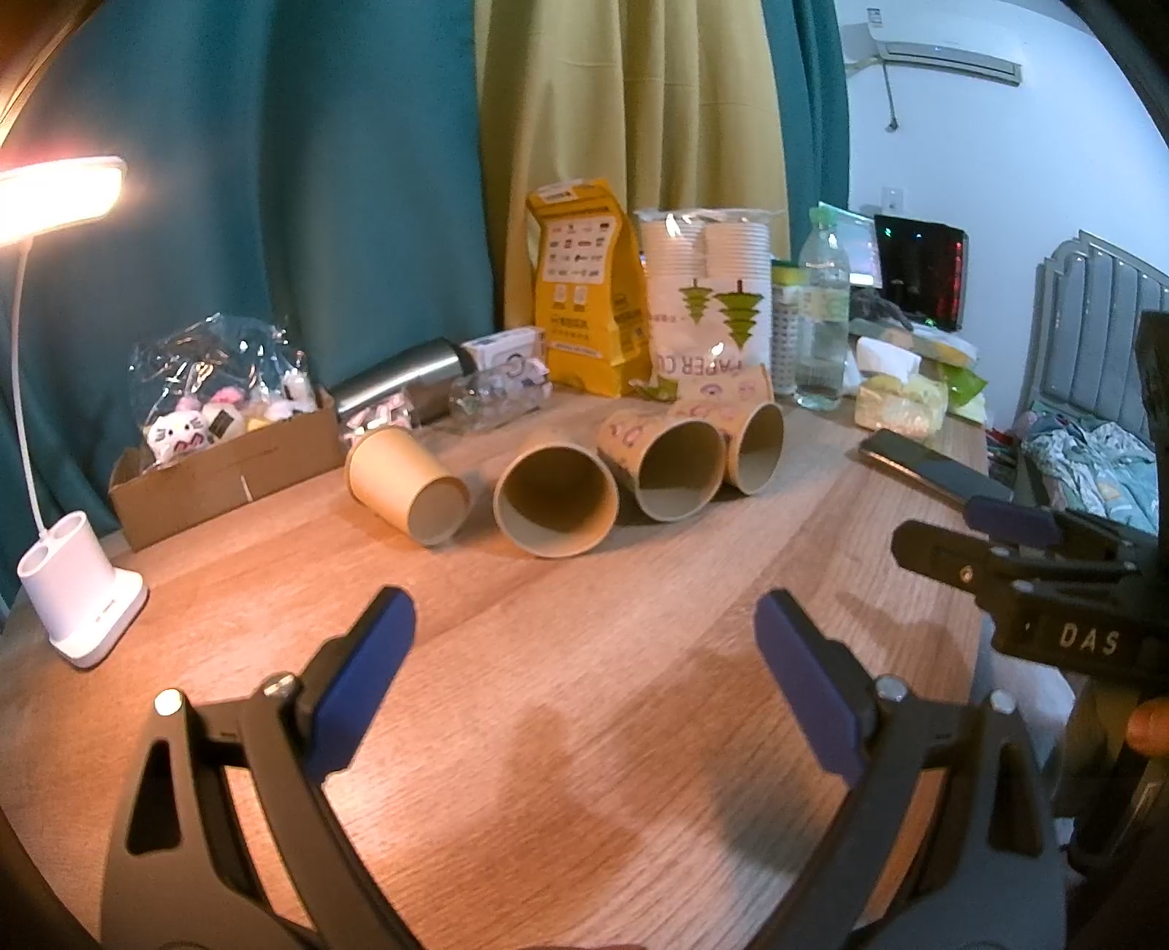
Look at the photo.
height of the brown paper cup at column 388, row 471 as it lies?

2.4 in.

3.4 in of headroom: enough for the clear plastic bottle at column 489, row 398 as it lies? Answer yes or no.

Yes.

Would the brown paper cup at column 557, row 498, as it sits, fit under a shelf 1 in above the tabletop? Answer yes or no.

No.

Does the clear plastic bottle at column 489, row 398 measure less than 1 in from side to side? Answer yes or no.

No.

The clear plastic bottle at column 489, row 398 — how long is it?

4.6 in.

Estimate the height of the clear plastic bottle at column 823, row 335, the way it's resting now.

8.3 in.

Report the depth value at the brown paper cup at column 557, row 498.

12.6 in.

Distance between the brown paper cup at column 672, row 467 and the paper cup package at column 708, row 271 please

9.3 in.

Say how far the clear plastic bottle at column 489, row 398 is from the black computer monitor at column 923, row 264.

80.2 in.

